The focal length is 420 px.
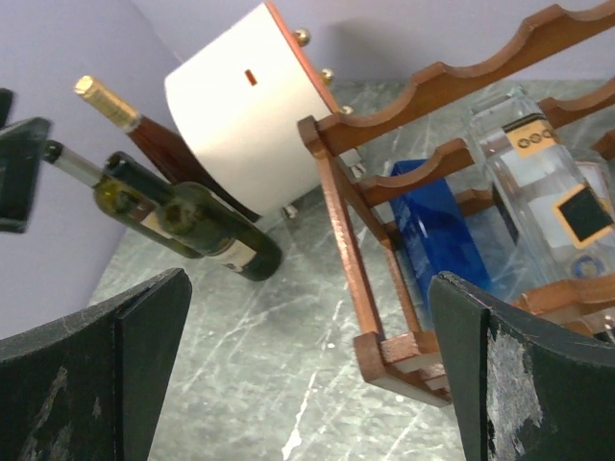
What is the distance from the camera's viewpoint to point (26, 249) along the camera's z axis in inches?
28.65

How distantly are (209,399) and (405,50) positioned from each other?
60.5 centimetres

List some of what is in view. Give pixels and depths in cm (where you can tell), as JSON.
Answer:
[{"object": "gold-capped bottle", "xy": [150, 134], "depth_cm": 53.5}, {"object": "clear bottle", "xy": [554, 192]}, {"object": "blue bottle", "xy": [433, 231], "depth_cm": 46.8}]

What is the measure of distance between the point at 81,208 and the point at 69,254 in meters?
0.088

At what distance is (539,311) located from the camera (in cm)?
23.4

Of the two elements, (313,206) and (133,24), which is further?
(133,24)

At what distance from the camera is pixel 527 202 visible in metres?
0.339

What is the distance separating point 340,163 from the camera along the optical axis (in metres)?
0.415

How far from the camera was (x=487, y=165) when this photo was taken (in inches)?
14.60

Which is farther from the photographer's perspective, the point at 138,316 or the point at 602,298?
the point at 602,298

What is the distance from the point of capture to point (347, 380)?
529 mm

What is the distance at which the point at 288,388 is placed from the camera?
1.839 ft

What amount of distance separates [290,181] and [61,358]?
0.488m

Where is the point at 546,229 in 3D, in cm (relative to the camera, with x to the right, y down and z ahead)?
(19.1, -0.1, 32.5)

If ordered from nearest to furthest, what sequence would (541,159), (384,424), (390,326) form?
(541,159) < (384,424) < (390,326)

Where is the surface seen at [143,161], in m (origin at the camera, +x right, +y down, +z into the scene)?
(-0.343, -0.144, 0.884)

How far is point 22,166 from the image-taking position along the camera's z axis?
0.312 metres

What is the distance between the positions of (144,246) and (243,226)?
13.13 inches
